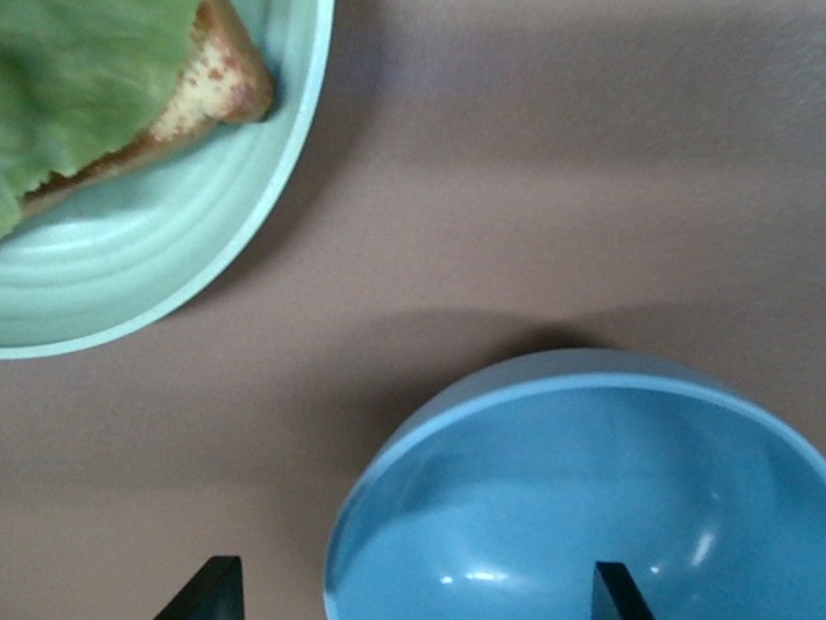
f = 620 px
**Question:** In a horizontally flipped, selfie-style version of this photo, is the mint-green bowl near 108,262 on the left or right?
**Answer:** right

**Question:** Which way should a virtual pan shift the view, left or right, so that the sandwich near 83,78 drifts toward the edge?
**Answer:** right

